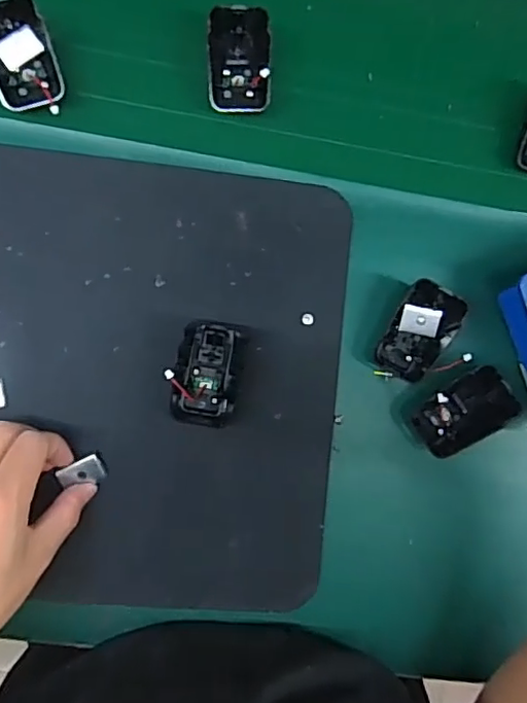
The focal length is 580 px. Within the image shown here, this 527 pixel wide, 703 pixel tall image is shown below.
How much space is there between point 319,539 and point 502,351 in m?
0.195

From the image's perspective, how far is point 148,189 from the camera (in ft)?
1.309

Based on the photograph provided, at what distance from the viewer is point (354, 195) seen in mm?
418

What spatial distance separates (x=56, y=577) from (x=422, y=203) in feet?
1.191

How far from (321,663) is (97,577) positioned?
0.153 m

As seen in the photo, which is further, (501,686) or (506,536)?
(506,536)

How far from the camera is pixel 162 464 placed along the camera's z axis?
0.413 meters

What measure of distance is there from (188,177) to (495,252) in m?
0.237

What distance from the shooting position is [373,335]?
42.7 centimetres

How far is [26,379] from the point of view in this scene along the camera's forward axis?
0.396 metres

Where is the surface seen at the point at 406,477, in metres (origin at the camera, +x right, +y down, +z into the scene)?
(0.105, 0.090, 0.441)

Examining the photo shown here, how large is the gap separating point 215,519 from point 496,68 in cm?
40.1

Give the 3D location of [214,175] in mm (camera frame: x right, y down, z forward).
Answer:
(-35, -126, 403)

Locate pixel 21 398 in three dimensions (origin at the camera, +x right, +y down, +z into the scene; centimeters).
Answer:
(-16.3, 3.0, 39.6)

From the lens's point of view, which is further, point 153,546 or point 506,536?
point 506,536

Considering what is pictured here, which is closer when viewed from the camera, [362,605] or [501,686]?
[501,686]

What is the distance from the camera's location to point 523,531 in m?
0.459

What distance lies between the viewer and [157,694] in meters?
0.342

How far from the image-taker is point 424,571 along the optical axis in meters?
0.447

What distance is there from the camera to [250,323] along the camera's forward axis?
0.416 m

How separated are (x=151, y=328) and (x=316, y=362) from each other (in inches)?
4.72
